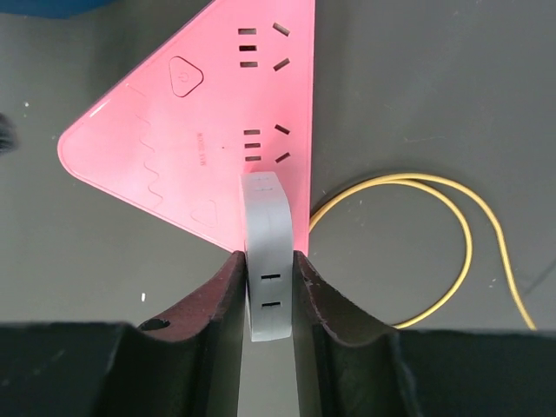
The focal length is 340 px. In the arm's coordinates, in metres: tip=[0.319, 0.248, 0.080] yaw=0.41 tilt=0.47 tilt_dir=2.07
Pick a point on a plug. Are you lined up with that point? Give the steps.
Plug: pixel (264, 208)
Where the gripper would land: (269, 257)
Offset right in the image ≈ 0.000 m
Offset up in the image ≈ 0.030 m
Image right, in the arm's axes = (cos(yaw), sin(yaw)) = (cos(0.41), sin(0.41)) = (0.917, 0.399)
Image up, in the arm's axes = (-sin(yaw), cos(yaw)) = (-0.399, 0.917)
Move = offset right · image right + offset up · image up = 0.000 · (0.917, 0.399) + 0.030 · (-0.399, 0.917) = (-0.012, 0.028) m
New position = tip + move = (0.319, 0.248) + (-0.012, 0.028) = (0.307, 0.276) m
Distance to move = √((-0.012)² + 0.028²) = 0.030 m
Lined up (within 0.02 m)? 0.030 ≥ 0.02, so no
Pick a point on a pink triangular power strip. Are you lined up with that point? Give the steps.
Pink triangular power strip: pixel (199, 113)
Where the gripper would land: (269, 257)
Offset right in the image ≈ -0.033 m
Offset up in the image ≈ 0.058 m
Image right, in the arm's axes = (cos(yaw), sin(yaw)) = (cos(0.41), sin(0.41)) = (0.917, 0.399)
Image up, in the arm's axes = (-sin(yaw), cos(yaw)) = (-0.399, 0.917)
Move = offset right · image right + offset up · image up = -0.033 · (0.917, 0.399) + 0.058 · (-0.399, 0.917) = (-0.053, 0.040) m
New position = tip + move = (0.319, 0.248) + (-0.053, 0.040) = (0.266, 0.288) m
Distance to move = √((-0.053)² + 0.040²) = 0.066 m
Lined up (within 0.02 m)? 0.066 ≥ 0.02, so no
